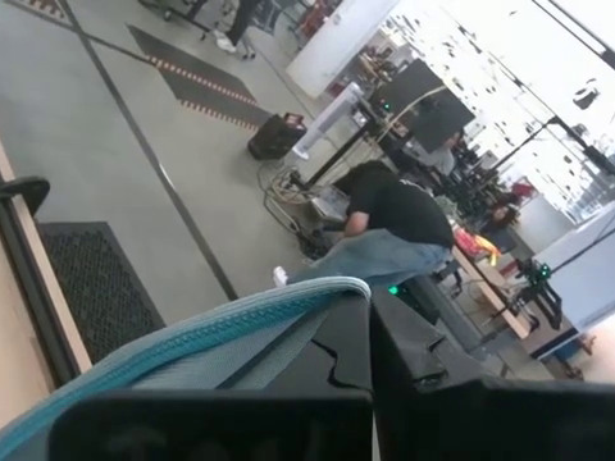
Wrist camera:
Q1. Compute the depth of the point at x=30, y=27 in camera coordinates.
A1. Around 8.7 ft.

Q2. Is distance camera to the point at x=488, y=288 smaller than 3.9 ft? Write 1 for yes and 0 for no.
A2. 0

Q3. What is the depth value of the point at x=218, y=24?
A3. Close to 16.8 ft.

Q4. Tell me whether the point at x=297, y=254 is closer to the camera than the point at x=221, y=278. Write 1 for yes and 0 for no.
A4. 0

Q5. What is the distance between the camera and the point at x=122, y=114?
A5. About 8.8 ft from the camera.

